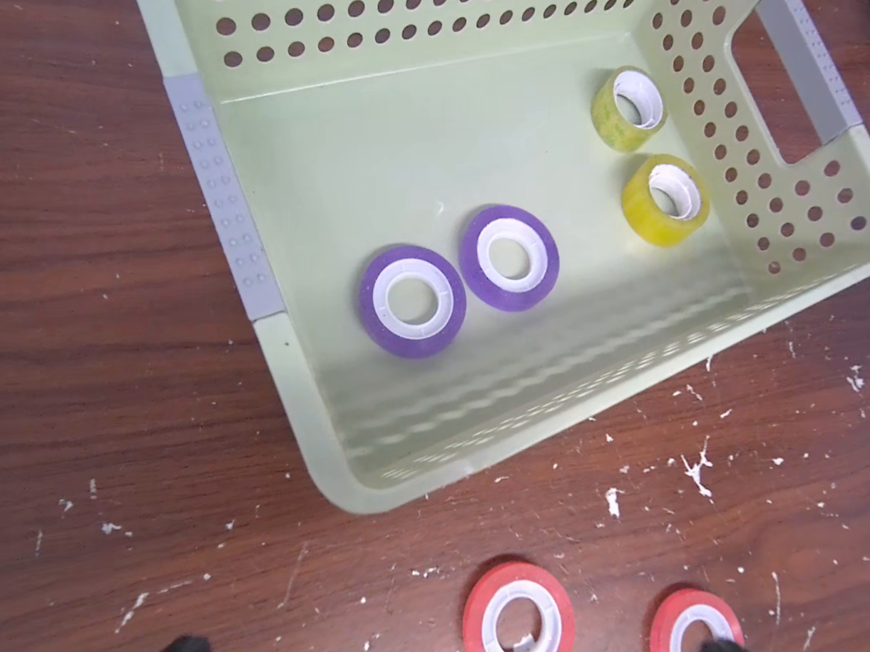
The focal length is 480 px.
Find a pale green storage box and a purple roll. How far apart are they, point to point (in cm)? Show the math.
Pale green storage box: at (392, 60), depth ~ 27.0 cm
Purple roll: at (411, 261), depth ~ 24.7 cm
Gap in the image plane ~ 11.2 cm
Depth gap = 27.0 - 24.7 = 2.3 cm
Distance = sqrt(gap in the image plane**2 + depth gap**2) = sqrt(11.2**2 + 2.3**2) = 11.4 cm
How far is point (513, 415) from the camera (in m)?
0.250
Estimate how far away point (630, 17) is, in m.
0.323
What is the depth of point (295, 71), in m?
0.248
